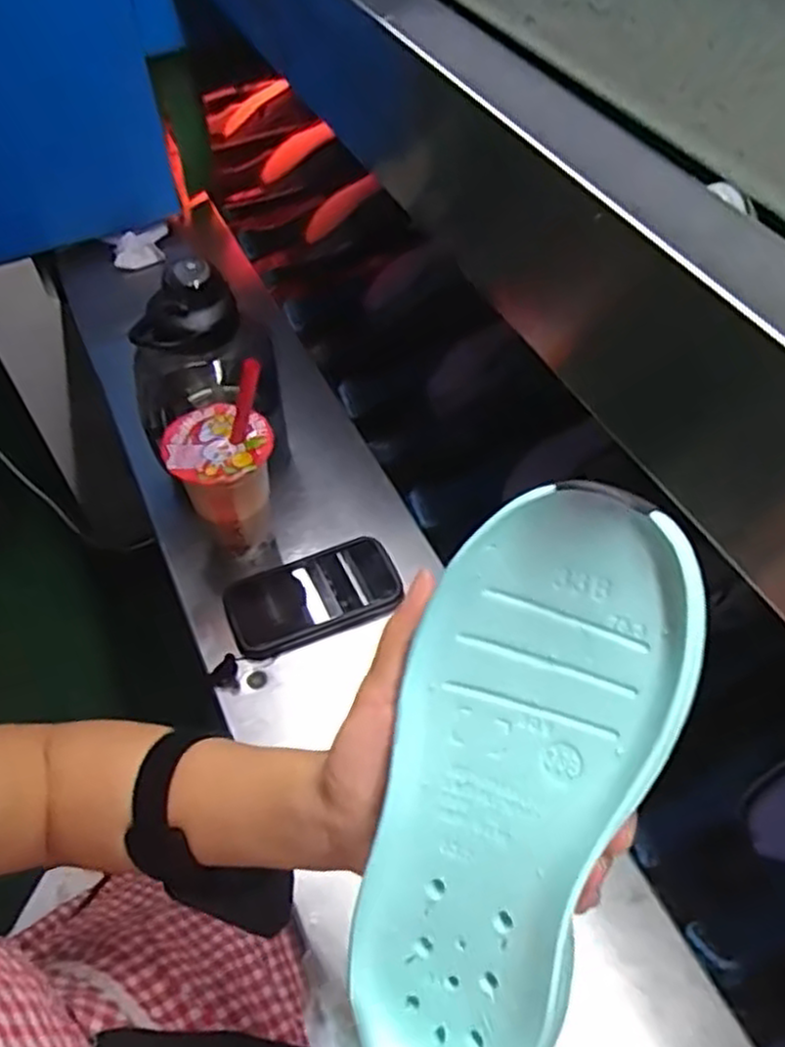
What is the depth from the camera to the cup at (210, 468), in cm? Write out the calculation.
Edges: (252, 358), (237, 555)
Actual span across the view: about 17.1 cm
Span in pixels = sqrt((252 - 237)^2 + (555 - 358)^2) = 198 px
Focal length: about 760 px
Depth = focal length * actual span / span in pixels = 760 * 17.1 / 198 = 65.6 cm
